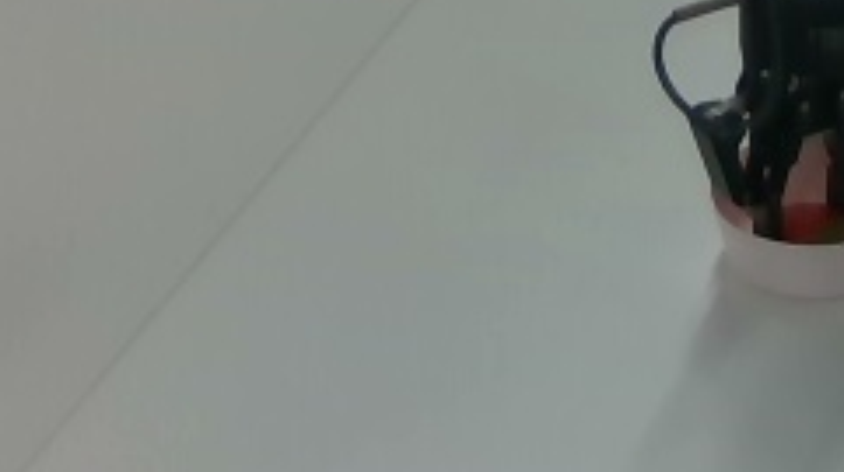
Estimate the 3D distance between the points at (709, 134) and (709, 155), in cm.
2.6
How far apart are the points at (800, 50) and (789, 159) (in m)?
0.075
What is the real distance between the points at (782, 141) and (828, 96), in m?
0.035
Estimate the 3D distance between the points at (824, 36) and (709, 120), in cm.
7.8
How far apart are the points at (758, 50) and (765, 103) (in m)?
0.032
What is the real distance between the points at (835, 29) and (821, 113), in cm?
7.1
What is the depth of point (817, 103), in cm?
115.6
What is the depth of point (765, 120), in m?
1.148
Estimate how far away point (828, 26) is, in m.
1.099
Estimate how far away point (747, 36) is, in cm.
112.7
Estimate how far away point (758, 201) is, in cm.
118.0
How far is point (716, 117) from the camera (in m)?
1.137
